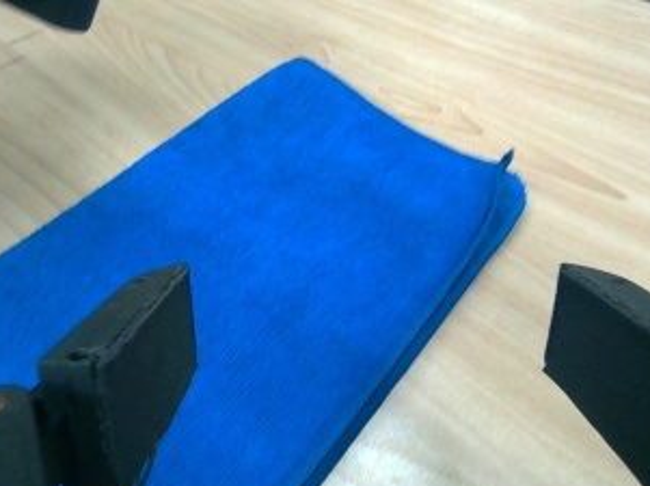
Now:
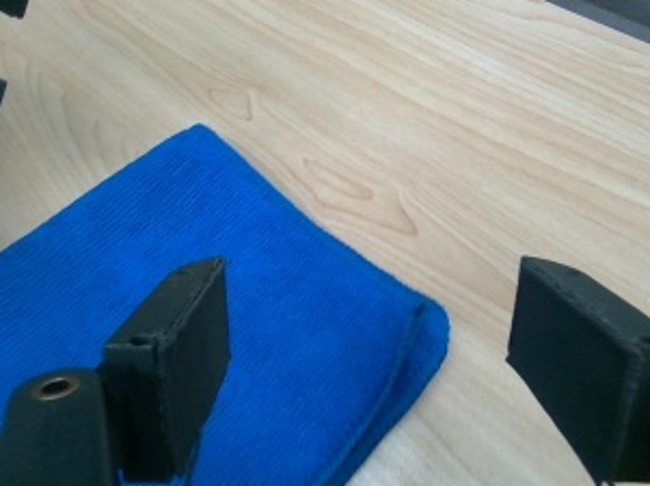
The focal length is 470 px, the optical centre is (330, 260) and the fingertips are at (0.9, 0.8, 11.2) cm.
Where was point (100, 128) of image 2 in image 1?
[203, 73]
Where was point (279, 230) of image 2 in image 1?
[375, 129]
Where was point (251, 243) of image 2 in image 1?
[354, 141]
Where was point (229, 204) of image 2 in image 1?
[332, 112]
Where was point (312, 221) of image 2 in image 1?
[400, 123]
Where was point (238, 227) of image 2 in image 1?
[341, 130]
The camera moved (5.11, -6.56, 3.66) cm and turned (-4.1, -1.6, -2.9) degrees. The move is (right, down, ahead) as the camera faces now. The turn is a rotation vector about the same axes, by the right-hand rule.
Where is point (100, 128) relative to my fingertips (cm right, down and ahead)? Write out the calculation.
In image 1: (203, 73)
Lens distortion: small
With the camera's turn undone = (203, 73) rotated by (4.1, 1.6, 2.9) degrees = (224, 28)
Parallax in x = 224 − 100 = 124 px
Pixels from centre = 224 − 330 = -106 px
Depth = (focal length × move right − pixels from centre × move ahead) ÷ parallax = (470 × 5.11 − (-106) × 3.66) ÷ 124 = (2401.7 − (-387.96)) ÷ 124 = 2789.66 ÷ 124 = 22.5 cm
Right of the camera = (x − centre x) × depth ÷ focal length = (100 − 330) × 22.5 ÷ 470 = -11.0 cm
Down from the camera = (y − centre y) × depth ÷ focal length = (128 − 260) × 22.5 ÷ 470 = -6.3 cm
From the fingertips = (right, down, depth) − fingertips = (-11.0, -6.3, 22.5) − (0.9, 0.8, 11.2) = (-11.9, -7.1, 11.3) cm
Between the fingers? no
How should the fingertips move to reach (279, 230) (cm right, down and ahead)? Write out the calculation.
In image 1: (375, 129)
Lens distortion: small
With the camera's turn undone = (375, 129) rotated by (4.1, 1.6, 2.9) degrees = (397, 94)
Parallax in y = 94 − 230 = -136 px
Pixels from centre = 94 − 260 = -166 px
Depth = (focal length × move down − pixels from centre × move ahead) ÷ parallax = (470 × (-6.56) − (-166) × 3.66) ÷ (-136) = (-3083.2 − (-607.56)) ÷ (-136) = -2475.64 ÷ (-136) = 18.2 cm
Right of the camera = (x − centre x) × depth ÷ focal length = (279 − 330) × 18.2 ÷ 470 = -2.0 cm
Down from the camera = (y − centre y) × depth ÷ focal length = (230 − 260) × 18.2 ÷ 470 = -1.2 cm
From the fingertips = (right, down, depth) − fingertips = (-2.0, -1.2, 18.2) − (0.9, 0.8, 11.2) = (-2.9, -2.0, 7.0) cm
Between the fingers? no
